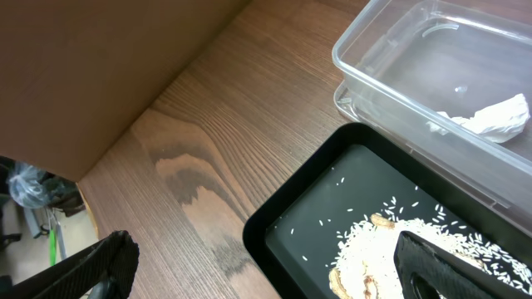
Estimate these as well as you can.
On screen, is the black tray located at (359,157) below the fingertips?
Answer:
No.
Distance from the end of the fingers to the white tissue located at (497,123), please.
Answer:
Approximately 0.27 m.
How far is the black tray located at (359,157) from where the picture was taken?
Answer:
The depth is 0.32 m.
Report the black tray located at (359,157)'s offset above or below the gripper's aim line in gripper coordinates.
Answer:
You'd move 0.08 m down.
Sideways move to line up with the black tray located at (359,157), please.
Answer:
Best guess: 0.11 m to the right.
